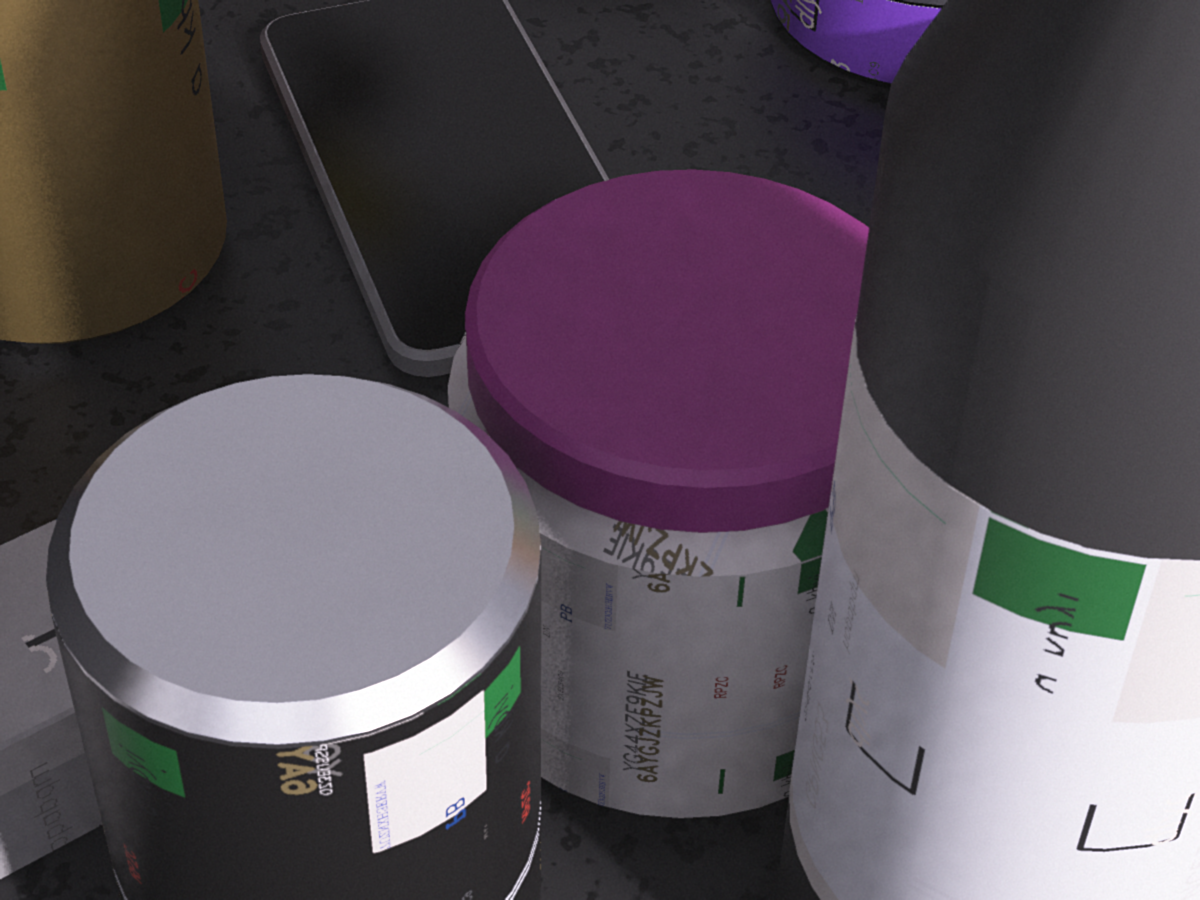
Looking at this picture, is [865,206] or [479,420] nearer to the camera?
[479,420]

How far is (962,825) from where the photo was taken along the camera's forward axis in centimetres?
32.6

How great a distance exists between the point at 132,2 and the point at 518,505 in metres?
0.181

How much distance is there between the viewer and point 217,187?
523 millimetres

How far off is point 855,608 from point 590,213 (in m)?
0.115

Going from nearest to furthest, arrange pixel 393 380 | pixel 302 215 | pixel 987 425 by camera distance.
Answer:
pixel 987 425 < pixel 393 380 < pixel 302 215

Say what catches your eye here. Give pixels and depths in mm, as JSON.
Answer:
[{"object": "can", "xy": [307, 648], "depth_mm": 315}]

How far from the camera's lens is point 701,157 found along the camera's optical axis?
1.874 ft

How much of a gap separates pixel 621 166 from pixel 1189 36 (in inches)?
13.18

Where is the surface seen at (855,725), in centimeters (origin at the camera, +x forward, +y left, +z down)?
(33.3, -3.8, 4.1)

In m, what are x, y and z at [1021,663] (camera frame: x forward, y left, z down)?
(0.297, -0.056, 0.029)

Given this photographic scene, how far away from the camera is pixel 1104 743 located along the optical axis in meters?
0.304

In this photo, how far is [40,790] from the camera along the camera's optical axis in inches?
15.98

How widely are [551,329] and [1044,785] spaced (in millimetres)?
121

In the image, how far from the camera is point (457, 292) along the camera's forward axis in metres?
0.521

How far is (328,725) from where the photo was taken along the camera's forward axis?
1.014 ft

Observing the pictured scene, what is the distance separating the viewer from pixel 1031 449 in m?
0.271
